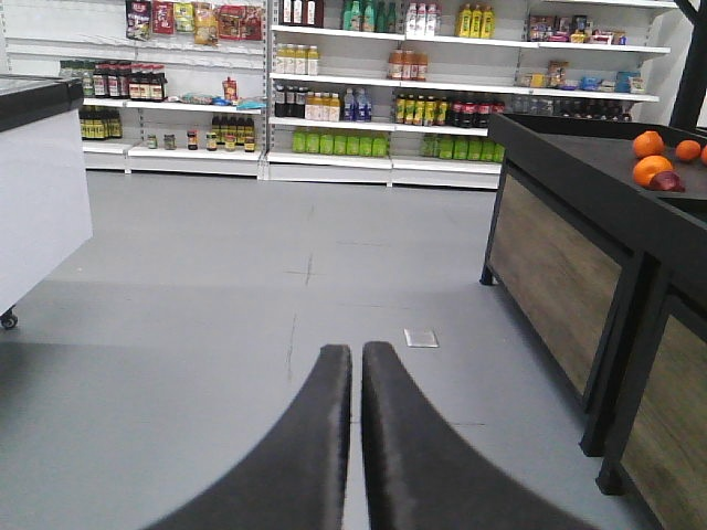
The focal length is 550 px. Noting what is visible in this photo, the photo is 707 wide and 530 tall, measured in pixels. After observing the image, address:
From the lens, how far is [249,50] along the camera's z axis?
394.7 cm

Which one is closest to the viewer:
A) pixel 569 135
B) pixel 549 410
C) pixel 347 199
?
pixel 549 410

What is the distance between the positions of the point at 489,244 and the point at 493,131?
498 mm

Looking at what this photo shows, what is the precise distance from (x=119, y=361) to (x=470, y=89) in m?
3.061

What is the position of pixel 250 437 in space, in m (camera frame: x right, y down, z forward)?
(-0.272, 0.512, 1.485)

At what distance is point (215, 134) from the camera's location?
3884 mm

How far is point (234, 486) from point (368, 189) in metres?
3.815

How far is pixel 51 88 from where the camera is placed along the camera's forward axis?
1.548 metres

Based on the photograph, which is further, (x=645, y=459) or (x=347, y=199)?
(x=347, y=199)

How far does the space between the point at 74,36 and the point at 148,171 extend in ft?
3.522

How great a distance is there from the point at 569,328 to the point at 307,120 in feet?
8.803

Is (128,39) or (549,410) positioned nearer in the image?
(549,410)

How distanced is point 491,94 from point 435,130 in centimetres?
54.9

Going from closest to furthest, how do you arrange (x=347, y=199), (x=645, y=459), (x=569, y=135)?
1. (x=645, y=459)
2. (x=569, y=135)
3. (x=347, y=199)

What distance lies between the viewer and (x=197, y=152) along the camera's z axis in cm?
388.1

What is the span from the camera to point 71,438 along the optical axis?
1.444m

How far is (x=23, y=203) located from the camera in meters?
1.425

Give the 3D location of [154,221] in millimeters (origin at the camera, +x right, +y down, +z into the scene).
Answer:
(-1075, -146, 3003)

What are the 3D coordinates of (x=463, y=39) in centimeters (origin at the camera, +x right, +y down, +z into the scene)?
(76.1, -142.0, 373.5)

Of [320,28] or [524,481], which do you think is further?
[320,28]

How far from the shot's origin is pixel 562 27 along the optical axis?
3.863 m

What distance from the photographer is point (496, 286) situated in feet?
8.152

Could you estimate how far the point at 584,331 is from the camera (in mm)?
1526
